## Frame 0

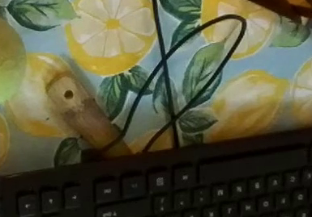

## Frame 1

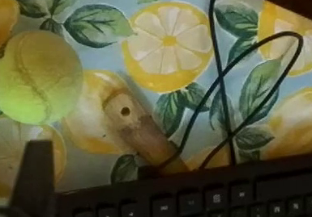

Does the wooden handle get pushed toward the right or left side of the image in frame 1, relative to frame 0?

right

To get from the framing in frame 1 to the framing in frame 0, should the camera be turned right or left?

right

